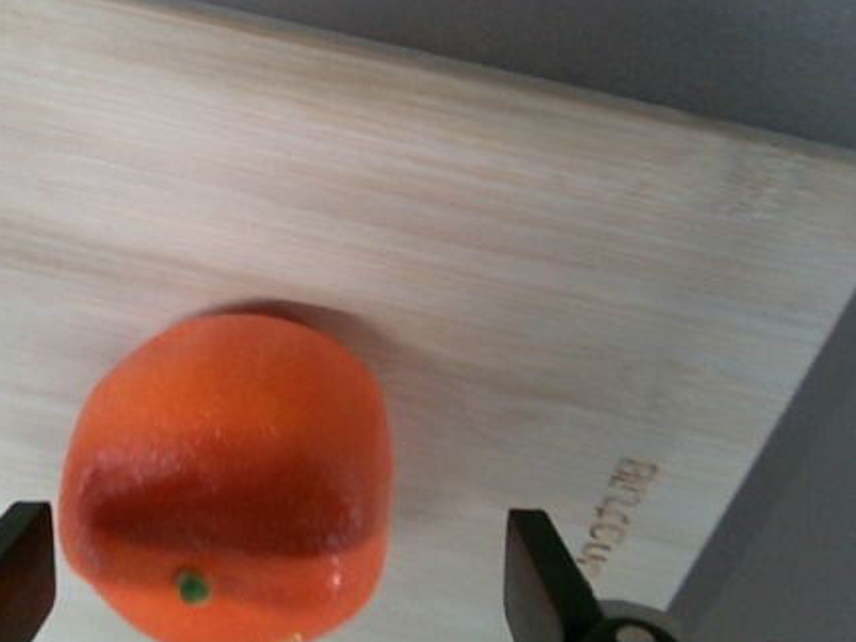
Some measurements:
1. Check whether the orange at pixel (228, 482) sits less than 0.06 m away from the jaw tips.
yes
